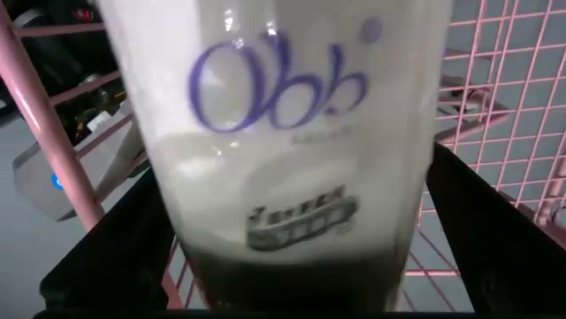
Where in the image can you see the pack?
(283, 151)

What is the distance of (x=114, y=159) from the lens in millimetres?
647

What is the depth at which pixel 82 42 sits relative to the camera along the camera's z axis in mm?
547

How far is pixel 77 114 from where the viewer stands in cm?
72.4

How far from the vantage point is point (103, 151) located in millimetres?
638

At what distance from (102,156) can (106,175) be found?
47 millimetres

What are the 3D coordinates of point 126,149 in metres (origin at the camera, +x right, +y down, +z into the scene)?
(-0.326, -0.024, 0.626)

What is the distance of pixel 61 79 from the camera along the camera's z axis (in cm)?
62.4

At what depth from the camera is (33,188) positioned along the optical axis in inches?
27.14

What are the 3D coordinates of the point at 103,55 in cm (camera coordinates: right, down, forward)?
(-34.0, -20.5, 56.6)

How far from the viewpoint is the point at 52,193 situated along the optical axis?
27.71 inches

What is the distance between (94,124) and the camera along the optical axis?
69.2cm
